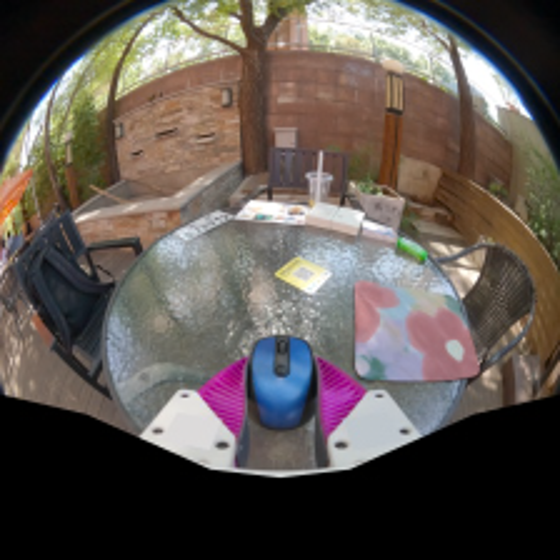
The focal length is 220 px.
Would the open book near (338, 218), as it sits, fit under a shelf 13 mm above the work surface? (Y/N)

N

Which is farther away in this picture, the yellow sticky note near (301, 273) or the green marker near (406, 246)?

green marker

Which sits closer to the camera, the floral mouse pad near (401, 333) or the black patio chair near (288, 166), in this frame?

floral mouse pad

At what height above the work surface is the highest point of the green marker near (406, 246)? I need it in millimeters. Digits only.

19

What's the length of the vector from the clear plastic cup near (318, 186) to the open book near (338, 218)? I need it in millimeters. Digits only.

143

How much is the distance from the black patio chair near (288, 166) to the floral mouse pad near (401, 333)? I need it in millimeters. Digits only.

1180

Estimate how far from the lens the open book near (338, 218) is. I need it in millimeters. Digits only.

575

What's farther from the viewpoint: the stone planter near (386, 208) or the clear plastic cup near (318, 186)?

stone planter

